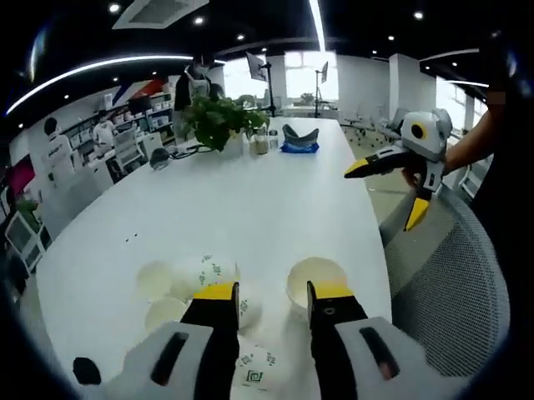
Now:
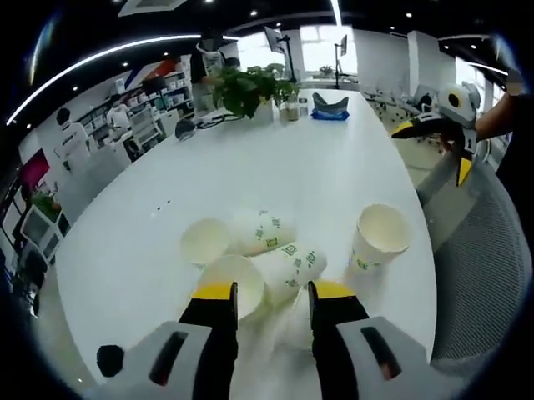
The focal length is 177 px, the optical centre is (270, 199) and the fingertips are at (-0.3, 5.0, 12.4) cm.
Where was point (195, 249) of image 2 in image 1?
[146, 288]
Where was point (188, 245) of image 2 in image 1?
[143, 283]
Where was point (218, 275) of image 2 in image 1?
[162, 314]
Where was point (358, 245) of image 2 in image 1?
[289, 297]
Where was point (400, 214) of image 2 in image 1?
[338, 267]
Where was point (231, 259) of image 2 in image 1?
[171, 302]
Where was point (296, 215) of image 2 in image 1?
[246, 259]
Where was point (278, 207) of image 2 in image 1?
[232, 250]
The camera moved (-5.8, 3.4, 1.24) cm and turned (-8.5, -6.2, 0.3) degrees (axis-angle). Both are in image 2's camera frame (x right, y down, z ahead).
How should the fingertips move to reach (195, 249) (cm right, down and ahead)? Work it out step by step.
Match in image 1: (146, 288)
Lens distortion: too large to triangulate
Depth ≈ 19.3 cm
Right of the camera ≈ -9.0 cm
Down from the camera ≈ 6.0 cm
Offset = (right, down, depth) − fingertips = (-9.0, 6.0, 19.3) − (-0.3, 5.0, 12.4) = (-8.7, 1.0, 6.9) cm
Between the fingers? no
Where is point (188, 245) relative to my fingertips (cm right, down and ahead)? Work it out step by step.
Match in image 1: (143, 283)
Lens distortion: too large to triangulate
Depth ≈ 19.8 cm
Right of the camera ≈ -10.2 cm
Down from the camera ≈ 5.7 cm
Offset = (right, down, depth) − fingertips = (-10.2, 5.7, 19.8) − (-0.3, 5.0, 12.4) = (-9.9, 0.7, 7.4) cm
Between the fingers? no
